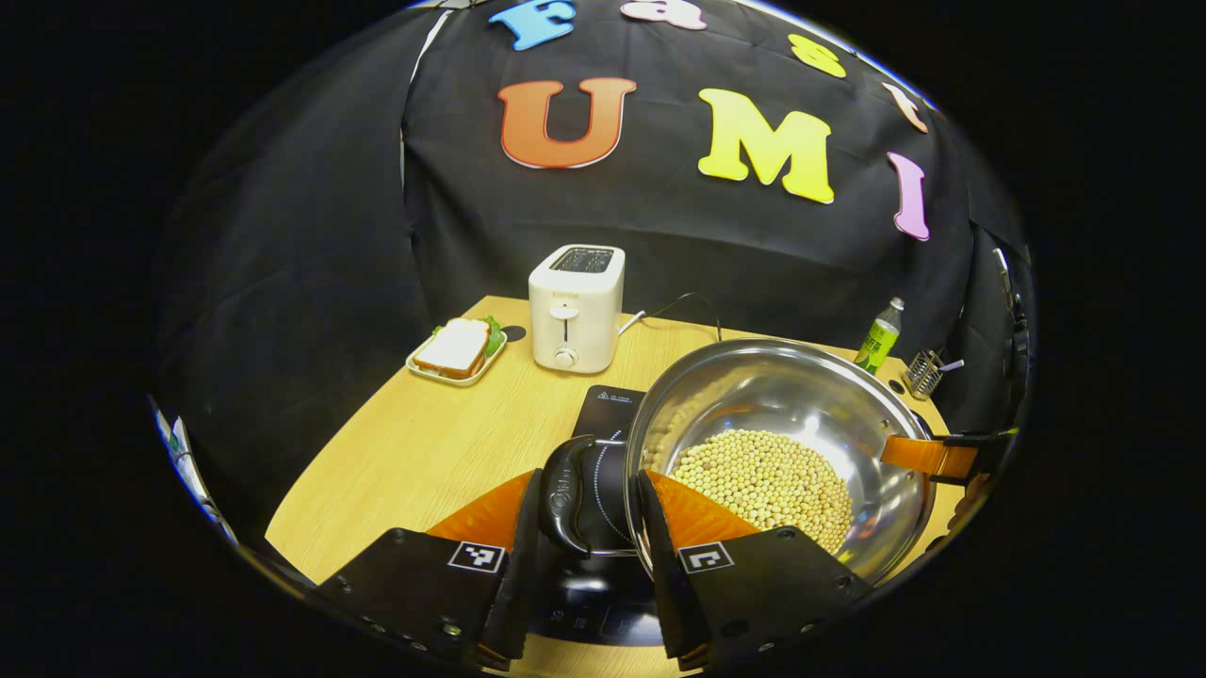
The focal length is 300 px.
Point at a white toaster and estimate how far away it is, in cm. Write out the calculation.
Pixel: (576, 281)
Endpoints: (531, 305), (620, 310)
Size in pixels = √((620 - 531)² + (310 - 305)²) = 89 px
Real size ≈ 12.2 cm
Depth = focal length × real size / size in pixels = 300 × 12.2 / 89 = 41.1 cm
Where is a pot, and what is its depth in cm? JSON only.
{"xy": [764, 384], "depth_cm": 23.3}
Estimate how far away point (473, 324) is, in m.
0.468
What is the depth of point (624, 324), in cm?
61.2
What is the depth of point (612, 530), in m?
0.202
